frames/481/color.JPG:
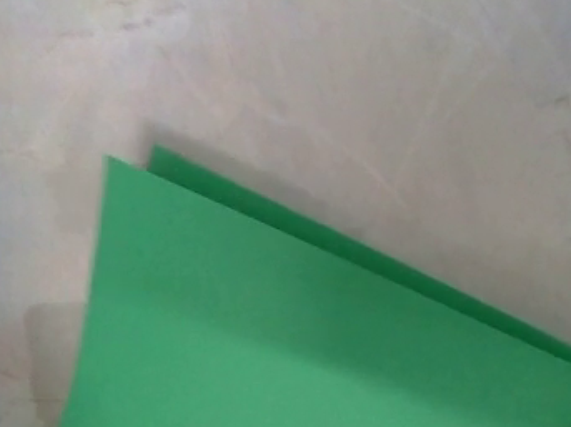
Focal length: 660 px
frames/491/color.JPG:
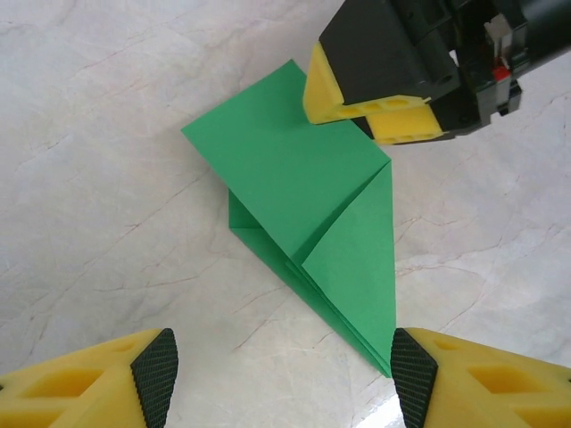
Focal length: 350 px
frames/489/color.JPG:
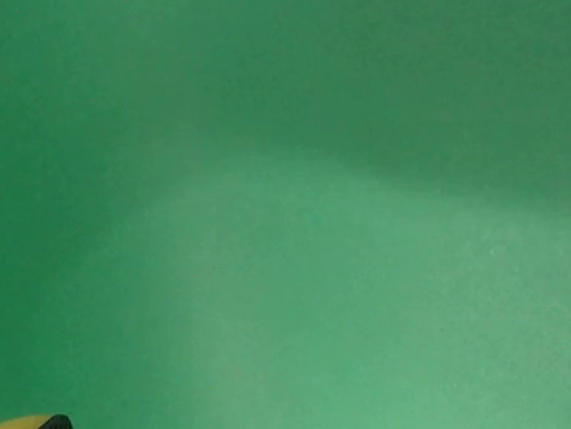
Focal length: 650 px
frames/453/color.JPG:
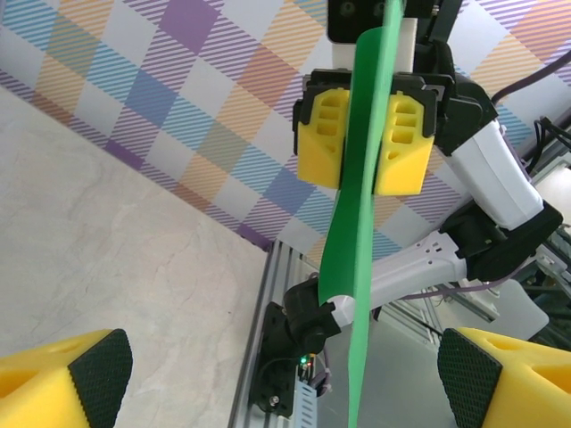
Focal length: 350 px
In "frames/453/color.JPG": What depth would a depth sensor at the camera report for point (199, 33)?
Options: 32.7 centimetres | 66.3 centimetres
66.3 centimetres
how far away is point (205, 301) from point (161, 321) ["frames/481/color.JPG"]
1.3 centimetres.
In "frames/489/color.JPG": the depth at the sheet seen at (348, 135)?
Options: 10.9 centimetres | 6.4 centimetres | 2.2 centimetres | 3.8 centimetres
10.9 centimetres
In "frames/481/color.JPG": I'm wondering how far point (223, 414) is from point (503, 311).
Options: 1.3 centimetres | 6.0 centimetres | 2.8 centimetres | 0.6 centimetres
6.0 centimetres
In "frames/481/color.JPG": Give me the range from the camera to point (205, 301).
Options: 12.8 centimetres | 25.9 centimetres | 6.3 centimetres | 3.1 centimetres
12.8 centimetres
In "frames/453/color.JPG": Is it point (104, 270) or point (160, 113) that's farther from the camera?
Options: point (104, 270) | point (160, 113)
point (160, 113)
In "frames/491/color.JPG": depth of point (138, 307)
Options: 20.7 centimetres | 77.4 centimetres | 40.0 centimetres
20.7 centimetres
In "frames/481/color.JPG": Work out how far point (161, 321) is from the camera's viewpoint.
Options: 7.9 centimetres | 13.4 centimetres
13.4 centimetres
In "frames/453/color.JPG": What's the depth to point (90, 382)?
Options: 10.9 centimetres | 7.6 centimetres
7.6 centimetres
